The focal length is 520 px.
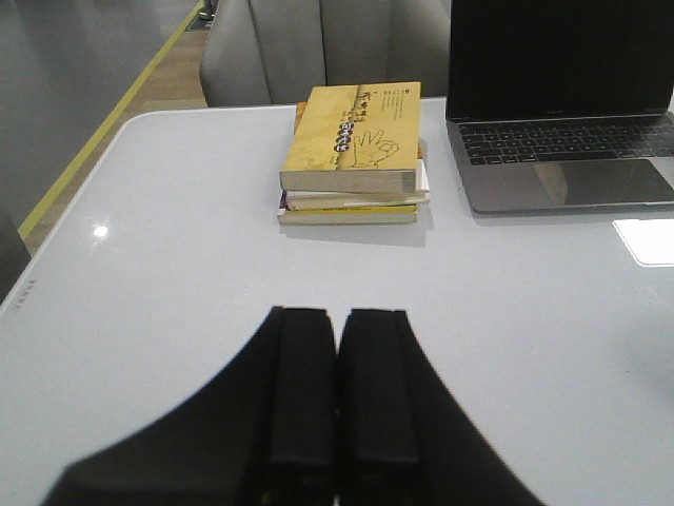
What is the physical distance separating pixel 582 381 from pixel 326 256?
0.838 ft

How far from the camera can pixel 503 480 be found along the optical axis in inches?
2.58

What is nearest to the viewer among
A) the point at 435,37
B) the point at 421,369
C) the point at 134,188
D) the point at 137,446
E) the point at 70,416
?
the point at 137,446

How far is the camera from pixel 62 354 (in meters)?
0.46

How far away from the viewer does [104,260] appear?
547 mm

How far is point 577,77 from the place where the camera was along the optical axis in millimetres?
690

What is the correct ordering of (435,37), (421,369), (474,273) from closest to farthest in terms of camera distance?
(421,369) < (474,273) < (435,37)

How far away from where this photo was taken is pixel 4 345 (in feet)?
1.53

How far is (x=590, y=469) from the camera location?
0.35m

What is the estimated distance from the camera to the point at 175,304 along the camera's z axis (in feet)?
1.62

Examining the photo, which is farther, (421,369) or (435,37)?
(435,37)

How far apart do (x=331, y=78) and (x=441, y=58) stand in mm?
239

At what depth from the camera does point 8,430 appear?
40.1cm

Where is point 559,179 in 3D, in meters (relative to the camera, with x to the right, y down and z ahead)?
(0.255, -0.057, 0.598)

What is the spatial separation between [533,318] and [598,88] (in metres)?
0.40

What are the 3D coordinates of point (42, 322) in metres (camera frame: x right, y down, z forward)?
(-0.275, 0.086, 0.485)

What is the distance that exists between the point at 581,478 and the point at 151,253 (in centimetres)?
43.9

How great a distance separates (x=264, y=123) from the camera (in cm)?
76.3

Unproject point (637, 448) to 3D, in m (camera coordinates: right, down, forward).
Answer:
(0.209, 0.152, 0.362)

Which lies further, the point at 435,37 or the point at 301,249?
the point at 435,37

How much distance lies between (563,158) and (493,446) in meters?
0.39

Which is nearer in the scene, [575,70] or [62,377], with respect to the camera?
[62,377]

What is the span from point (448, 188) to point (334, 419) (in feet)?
1.82
